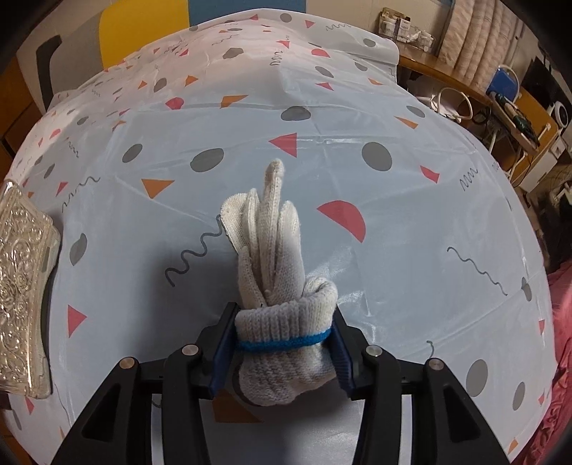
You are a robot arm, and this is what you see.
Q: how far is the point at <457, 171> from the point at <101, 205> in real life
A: 37.7 cm
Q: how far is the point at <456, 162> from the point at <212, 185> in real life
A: 27.2 cm
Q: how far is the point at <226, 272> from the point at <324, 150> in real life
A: 13.2 cm
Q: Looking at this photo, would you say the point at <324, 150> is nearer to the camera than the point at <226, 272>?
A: no
